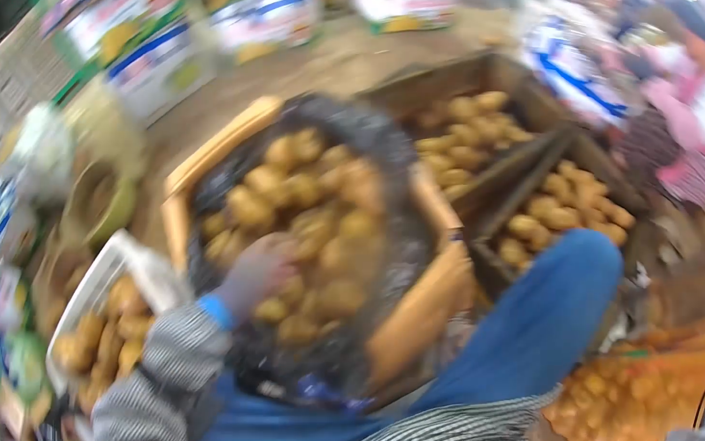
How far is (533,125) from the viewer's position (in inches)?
35.51

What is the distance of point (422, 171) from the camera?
503 mm

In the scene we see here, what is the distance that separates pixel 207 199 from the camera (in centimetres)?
52.3

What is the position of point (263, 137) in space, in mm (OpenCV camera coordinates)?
(-184, -169, 570)

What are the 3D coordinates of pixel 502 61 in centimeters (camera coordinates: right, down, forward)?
(54.7, -60.3, 88.5)

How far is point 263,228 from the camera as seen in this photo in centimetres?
54.5

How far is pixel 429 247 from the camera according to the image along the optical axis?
1.494 ft

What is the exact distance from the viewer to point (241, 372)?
37.7 centimetres

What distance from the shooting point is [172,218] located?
1.607 feet

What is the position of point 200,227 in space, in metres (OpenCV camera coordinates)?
(-0.294, 0.010, 0.515)

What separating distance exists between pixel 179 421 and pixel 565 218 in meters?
0.967

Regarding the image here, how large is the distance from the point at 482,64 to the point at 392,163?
739mm

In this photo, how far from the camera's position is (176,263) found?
0.457 metres

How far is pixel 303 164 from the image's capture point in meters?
0.625
